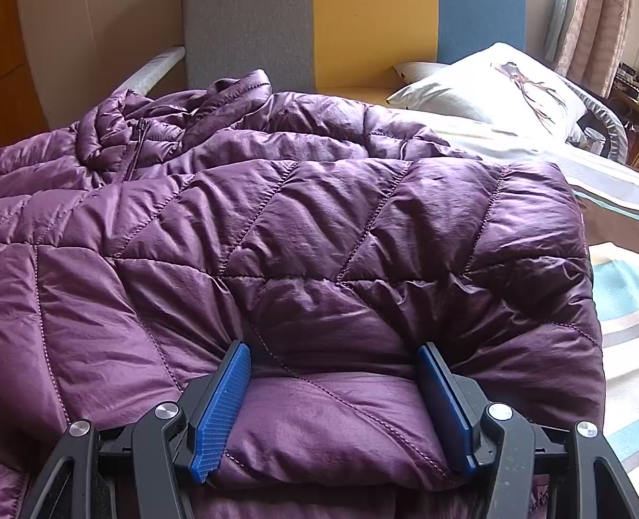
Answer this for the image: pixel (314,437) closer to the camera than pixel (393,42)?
yes
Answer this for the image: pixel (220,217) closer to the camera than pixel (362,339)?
no
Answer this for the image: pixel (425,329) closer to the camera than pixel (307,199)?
yes
